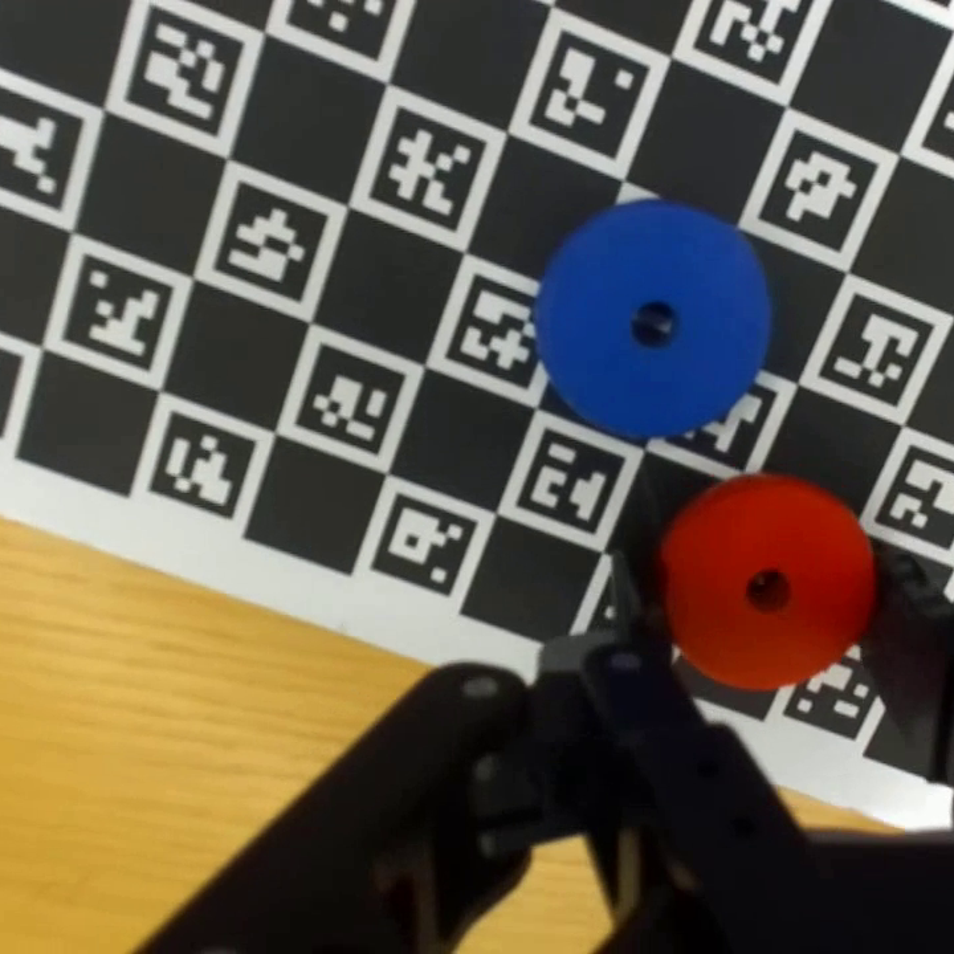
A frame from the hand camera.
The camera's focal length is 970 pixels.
[request] Suppose the robot wants the orange-red disc at (769, 582) dead centre in its view. Should it rotate the camera right or left? Return JSON.
[reply] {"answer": "right"}
[request] If this photo were mirrored side-to-side, on which side of centre would the blue disc at (653, 351) be: left or right? Return JSON.
[reply] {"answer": "left"}
